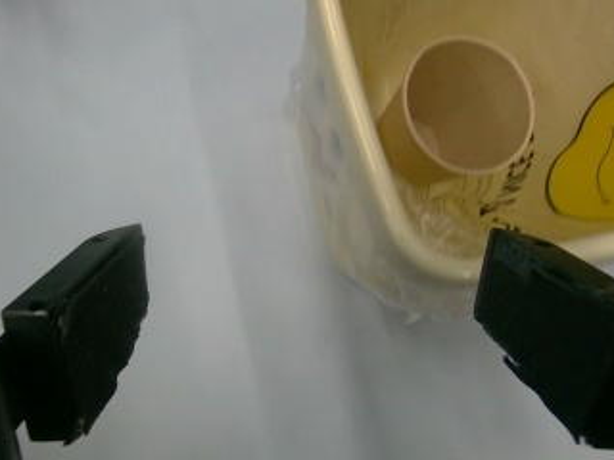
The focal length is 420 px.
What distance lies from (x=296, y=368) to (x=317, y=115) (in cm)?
15.9

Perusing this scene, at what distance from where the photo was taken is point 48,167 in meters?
0.274

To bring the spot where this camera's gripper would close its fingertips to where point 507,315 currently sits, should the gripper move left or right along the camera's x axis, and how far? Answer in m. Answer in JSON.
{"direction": "right", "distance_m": 0.042}

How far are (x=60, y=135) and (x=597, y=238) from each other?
0.310 meters

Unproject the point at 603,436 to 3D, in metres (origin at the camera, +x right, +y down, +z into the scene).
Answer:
(0.047, 0.033, 0.071)

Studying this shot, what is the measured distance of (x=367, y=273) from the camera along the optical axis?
193 mm

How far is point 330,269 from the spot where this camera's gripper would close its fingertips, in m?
0.174

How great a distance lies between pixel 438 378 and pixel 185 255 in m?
0.185

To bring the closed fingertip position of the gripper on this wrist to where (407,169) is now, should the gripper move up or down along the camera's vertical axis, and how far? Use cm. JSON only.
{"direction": "up", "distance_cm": 3.9}

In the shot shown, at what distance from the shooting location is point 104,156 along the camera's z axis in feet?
0.922

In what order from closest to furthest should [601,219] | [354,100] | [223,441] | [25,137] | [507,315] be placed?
[507,315] → [354,100] → [601,219] → [223,441] → [25,137]

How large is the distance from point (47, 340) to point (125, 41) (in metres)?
0.302

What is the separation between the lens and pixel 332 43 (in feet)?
0.509

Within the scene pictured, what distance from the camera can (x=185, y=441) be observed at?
0.253 m

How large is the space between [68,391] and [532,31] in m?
0.297

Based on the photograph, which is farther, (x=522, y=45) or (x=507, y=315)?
(x=522, y=45)

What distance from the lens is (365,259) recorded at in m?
0.185

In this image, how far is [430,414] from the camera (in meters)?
0.275

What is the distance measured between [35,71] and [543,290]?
341mm

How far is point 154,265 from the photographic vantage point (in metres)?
0.272

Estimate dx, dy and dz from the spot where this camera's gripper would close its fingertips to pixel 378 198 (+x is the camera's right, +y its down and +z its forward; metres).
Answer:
(0.026, -0.017, 0.034)

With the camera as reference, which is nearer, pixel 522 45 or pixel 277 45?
pixel 522 45

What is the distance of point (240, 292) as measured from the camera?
27.5 centimetres

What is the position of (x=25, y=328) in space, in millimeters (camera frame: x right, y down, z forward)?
(-42, 15, 59)

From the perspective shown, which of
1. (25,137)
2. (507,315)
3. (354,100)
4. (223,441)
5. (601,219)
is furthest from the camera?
(25,137)

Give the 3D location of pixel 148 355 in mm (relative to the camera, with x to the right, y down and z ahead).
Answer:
(-102, 81, 260)

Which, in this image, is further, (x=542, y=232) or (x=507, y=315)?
(x=542, y=232)
